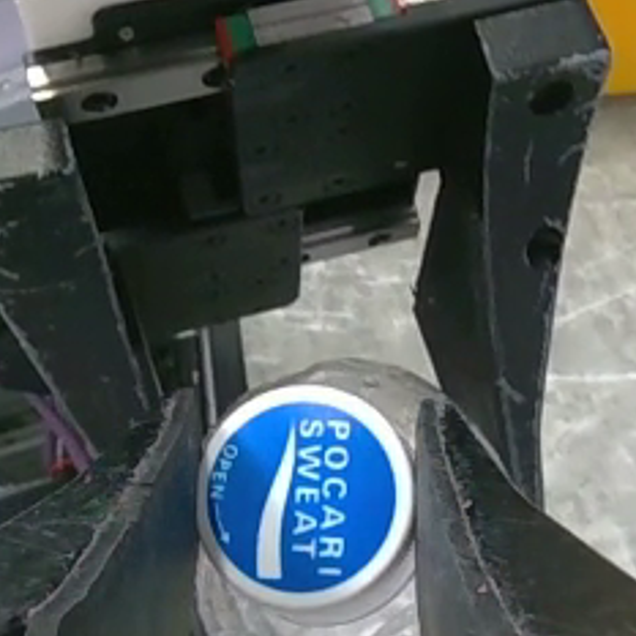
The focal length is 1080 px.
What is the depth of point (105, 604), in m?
0.078
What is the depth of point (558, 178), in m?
0.190
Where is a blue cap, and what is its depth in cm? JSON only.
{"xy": [304, 487], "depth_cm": 14.0}
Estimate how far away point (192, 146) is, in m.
0.201
